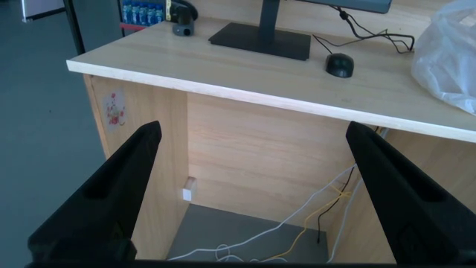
the black mouse at <340, 65> - width (m):
0.050
farther from camera (the black mouse at <340, 65> vs the handheld barcode scanner at <184, 18>):
handheld barcode scanner
